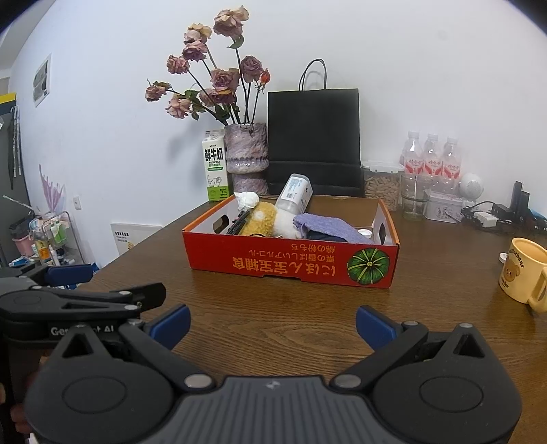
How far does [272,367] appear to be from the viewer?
0.238m

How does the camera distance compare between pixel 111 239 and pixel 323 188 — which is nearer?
pixel 323 188

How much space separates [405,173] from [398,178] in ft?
0.100

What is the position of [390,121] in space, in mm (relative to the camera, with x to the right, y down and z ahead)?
(339, -366, 623)

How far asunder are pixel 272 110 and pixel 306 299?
0.530 m

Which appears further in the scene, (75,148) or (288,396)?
(75,148)

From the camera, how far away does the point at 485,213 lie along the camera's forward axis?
54.7 cm

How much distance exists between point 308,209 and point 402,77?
0.505 meters

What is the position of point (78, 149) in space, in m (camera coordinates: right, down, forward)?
(-1.149, -0.570, 1.083)

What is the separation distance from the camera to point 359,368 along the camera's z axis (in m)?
0.061

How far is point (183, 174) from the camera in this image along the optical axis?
93.1 cm

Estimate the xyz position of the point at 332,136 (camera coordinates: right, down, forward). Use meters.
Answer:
(0.150, -0.285, 0.600)

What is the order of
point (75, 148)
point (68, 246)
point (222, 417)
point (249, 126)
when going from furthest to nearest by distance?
point (68, 246) > point (75, 148) > point (249, 126) > point (222, 417)

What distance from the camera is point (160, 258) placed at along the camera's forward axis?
47.1 cm

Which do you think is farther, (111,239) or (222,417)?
(111,239)

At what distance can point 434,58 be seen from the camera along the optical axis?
1.563ft

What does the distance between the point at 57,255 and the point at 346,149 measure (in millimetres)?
2116

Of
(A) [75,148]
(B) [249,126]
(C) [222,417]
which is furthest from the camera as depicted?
(A) [75,148]

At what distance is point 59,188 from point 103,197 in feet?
2.059

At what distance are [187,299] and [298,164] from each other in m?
0.476

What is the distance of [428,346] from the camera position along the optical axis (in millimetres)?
76

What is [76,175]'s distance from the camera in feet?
3.860

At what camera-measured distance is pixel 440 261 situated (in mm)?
394
